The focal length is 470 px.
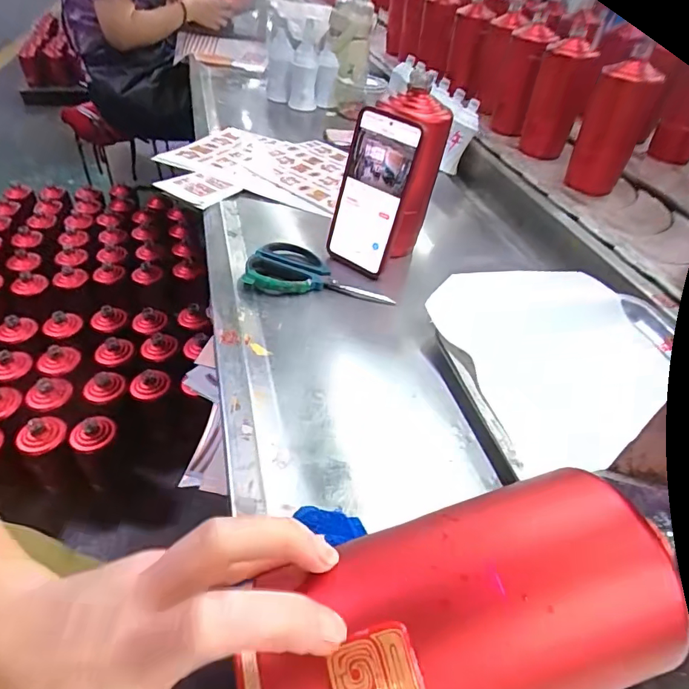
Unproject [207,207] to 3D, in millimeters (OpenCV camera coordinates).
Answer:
(-181, -181, 624)

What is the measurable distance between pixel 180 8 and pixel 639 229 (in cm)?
126.8

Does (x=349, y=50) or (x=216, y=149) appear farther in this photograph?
(x=349, y=50)

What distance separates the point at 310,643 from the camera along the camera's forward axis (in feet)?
0.52

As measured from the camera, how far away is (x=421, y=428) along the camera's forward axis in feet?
1.29

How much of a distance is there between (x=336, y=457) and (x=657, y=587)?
0.22 m

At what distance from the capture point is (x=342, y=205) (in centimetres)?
55.1

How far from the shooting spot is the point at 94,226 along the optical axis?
1.40 meters

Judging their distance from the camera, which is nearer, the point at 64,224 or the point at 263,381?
the point at 263,381

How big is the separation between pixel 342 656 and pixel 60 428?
0.85 m

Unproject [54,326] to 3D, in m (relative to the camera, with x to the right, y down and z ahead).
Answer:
(-0.637, -0.041, 1.042)

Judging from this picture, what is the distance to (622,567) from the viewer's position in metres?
0.19

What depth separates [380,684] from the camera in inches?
6.37

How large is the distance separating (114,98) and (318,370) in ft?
4.45

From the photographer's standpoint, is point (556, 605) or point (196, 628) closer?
point (196, 628)

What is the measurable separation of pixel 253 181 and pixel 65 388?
0.57 meters

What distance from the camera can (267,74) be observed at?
114.2 centimetres

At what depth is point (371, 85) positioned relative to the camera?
101.9 centimetres

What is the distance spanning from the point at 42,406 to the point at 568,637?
98.6 cm

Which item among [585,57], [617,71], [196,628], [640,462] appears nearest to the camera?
[196,628]

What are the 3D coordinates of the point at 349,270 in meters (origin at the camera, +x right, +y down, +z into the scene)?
(0.005, -0.088, 0.565)

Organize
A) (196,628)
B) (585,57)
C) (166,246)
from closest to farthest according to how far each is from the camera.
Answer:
(196,628) < (585,57) < (166,246)

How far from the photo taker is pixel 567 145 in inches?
36.13
